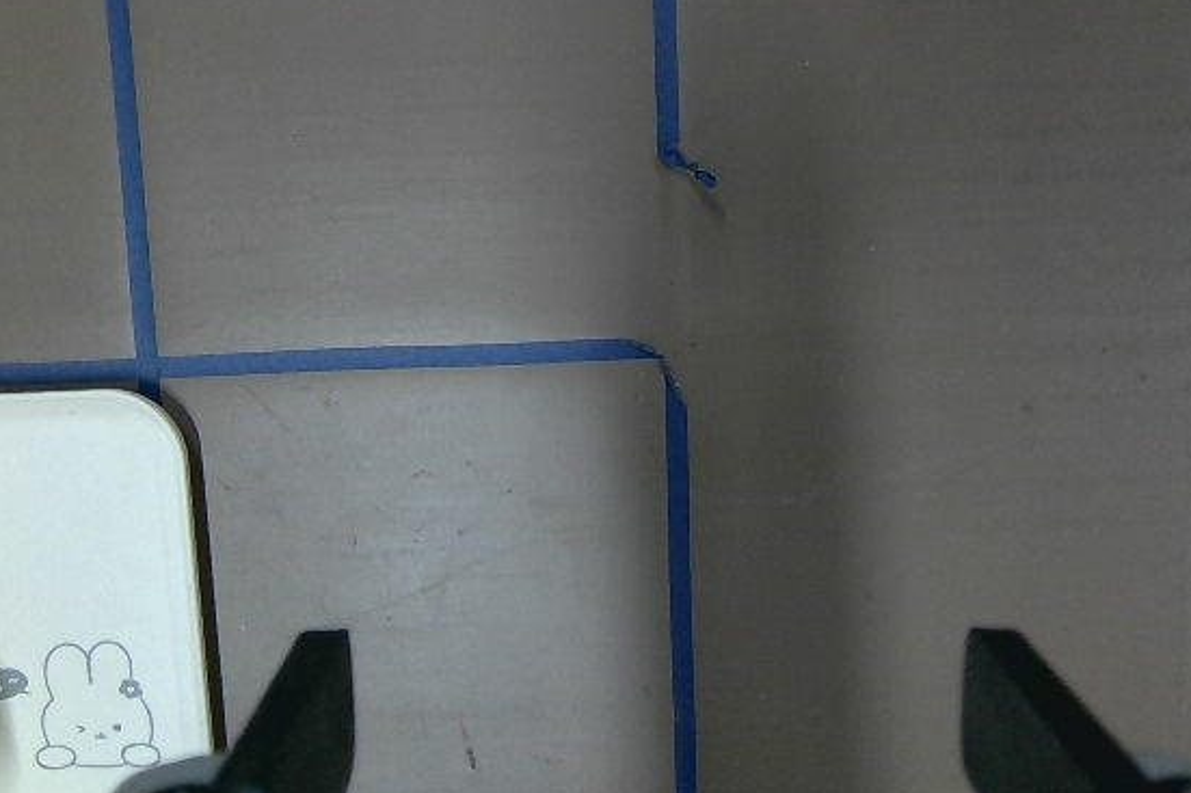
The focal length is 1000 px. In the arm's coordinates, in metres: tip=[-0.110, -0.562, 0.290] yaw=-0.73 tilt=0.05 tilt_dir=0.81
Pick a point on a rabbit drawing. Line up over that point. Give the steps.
Rabbit drawing: pixel (87, 718)
Where the gripper would land: (621, 377)
Offset right in the image ≈ -0.256 m
Offset up in the image ≈ -0.158 m
Image right, in the arm's axes = (cos(yaw), sin(yaw)) = (cos(-0.73), sin(-0.73)) = (0.745, -0.667)
Image up, in the arm's axes = (-sin(yaw), cos(yaw)) = (0.667, 0.745)
Move = offset right · image right + offset up · image up = -0.256 · (0.745, -0.667) + (-0.158) · (0.667, 0.745) = (-0.296, 0.053) m
New position = tip + move = (-0.110, -0.562) + (-0.296, 0.053) = (-0.406, -0.509) m
Distance to move = √((-0.296)² + 0.053²) = 0.301 m
Lined up before moving (within 0.02 m)? 0.301 ≥ 0.02, so no
